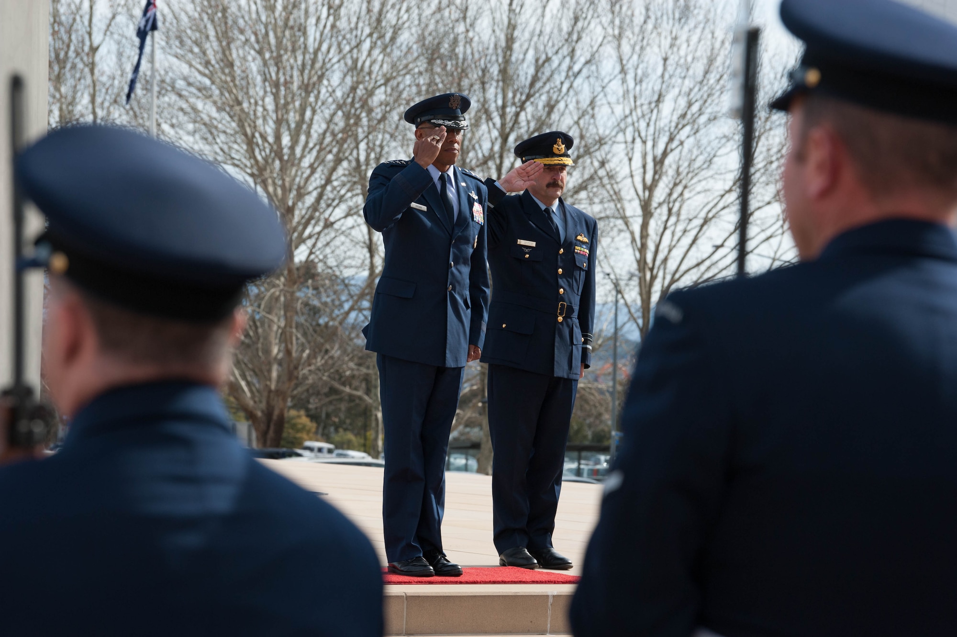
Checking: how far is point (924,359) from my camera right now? 1.60 m
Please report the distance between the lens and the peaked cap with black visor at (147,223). 1.56 m
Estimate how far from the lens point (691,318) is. 1.62 m
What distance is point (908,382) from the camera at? 1.60 m
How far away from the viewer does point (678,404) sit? 1.60 m
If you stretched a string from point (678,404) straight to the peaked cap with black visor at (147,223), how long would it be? 0.56 m
